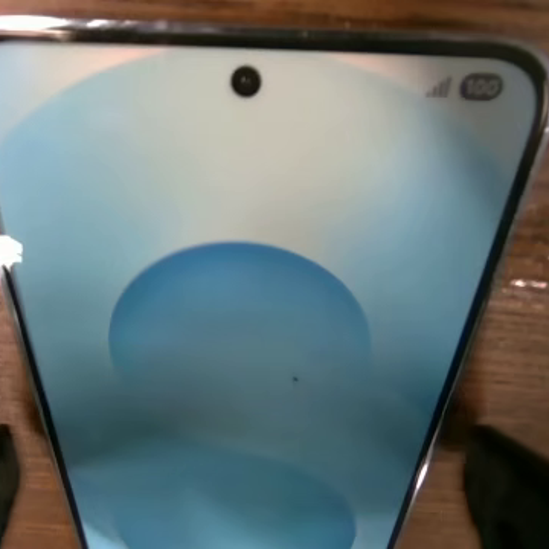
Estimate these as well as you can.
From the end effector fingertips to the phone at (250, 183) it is 5 cm.
